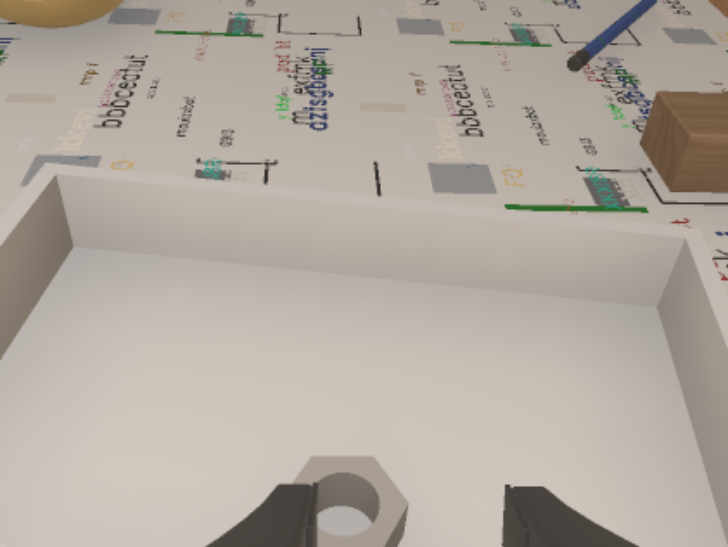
Q: Estimate the real-world distance between the tray at (272, 355) and the pencil at (611, 33). [centimetres] A rough figure will do. Leave out the unit.
A: 30
Q: depth of the pencil at (611, 33)
[centimetres] A rough figure will do. Leave out the unit.
A: 42
Q: What distance is the spot at (607, 469) from the camera at (centimetres)? A rough figure will do. Leave out the unit.
A: 20
